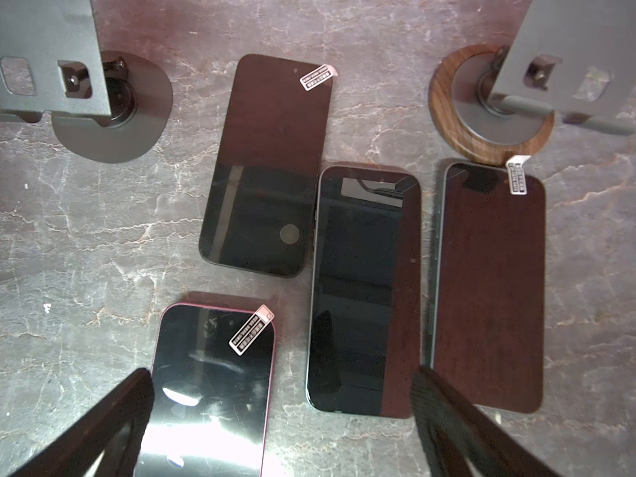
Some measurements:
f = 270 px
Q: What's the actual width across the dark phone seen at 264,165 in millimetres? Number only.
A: 71
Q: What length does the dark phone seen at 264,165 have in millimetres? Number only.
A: 147
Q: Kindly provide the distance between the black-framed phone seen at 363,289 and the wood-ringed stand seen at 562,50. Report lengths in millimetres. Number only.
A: 161
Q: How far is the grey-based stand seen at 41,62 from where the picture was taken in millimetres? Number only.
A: 136
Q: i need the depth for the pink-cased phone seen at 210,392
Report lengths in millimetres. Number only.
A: 157
